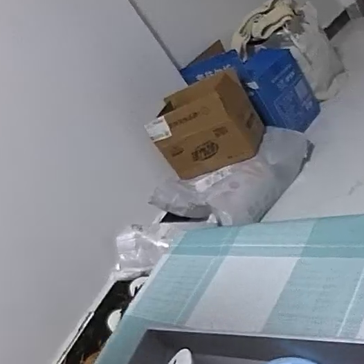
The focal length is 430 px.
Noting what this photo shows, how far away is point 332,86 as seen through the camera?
5.158 feet

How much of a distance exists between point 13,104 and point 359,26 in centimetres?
186.0

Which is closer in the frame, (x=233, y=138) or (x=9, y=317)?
(x=9, y=317)

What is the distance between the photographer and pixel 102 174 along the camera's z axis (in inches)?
48.57

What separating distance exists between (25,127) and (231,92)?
56.6 centimetres

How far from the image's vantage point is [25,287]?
3.462 feet

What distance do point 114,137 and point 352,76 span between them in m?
0.981

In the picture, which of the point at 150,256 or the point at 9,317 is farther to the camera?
the point at 150,256

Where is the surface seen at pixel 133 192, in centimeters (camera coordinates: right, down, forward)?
(-14.6, 2.9, 129.9)

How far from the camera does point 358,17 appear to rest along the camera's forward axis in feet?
7.515

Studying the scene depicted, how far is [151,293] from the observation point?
1.266 ft

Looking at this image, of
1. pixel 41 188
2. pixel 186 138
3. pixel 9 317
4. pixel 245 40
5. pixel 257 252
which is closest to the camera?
pixel 257 252

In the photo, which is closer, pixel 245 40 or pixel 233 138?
pixel 233 138

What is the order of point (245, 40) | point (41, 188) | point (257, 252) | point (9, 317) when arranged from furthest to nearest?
point (245, 40) > point (41, 188) > point (9, 317) > point (257, 252)

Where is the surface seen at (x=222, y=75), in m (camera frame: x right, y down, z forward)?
(0.105, -0.308, 1.192)

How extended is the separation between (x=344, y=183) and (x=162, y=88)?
0.668 m

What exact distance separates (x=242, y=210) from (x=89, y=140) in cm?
48.3

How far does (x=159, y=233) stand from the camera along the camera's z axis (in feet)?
3.853

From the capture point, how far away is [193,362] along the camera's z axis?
9.47 inches

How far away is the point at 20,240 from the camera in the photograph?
106.3 cm

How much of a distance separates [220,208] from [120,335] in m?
0.774

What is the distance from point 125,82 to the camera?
1307 millimetres

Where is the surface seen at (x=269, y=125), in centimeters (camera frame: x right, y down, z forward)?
(27.1, -18.8, 134.5)
